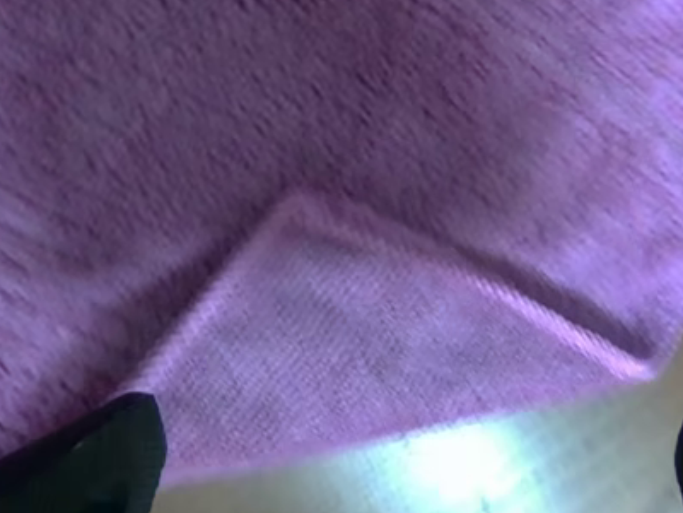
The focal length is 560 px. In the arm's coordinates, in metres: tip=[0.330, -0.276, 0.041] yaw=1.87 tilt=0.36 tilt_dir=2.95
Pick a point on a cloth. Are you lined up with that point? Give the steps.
Cloth: pixel (321, 176)
Spot straight below the gripper: (379, 335)
Offset right in the picture ≈ -0.014 m
Offset up in the picture ≈ 0.041 m
Picture right, in the arm's axes = (cos(yaw), sin(yaw)) = (cos(1.87), sin(1.87)) = (-0.295, 0.956)
Picture up, in the arm's axes = (-sin(yaw), cos(yaw)) = (-0.956, -0.295)
Move = offset right * picture right + offset up * picture up = -0.014 * (-0.295, 0.956) + 0.041 * (-0.956, -0.295) = (-0.035, -0.025) m
Target = tip + move = (0.330, -0.276) + (-0.035, -0.025) = (0.295, -0.301) m
Distance to move = sqrt((-0.035)^2 + (-0.025)^2) = 0.043 m
Lined up (within 0.02 m)? 0.043 >= 0.02, so no
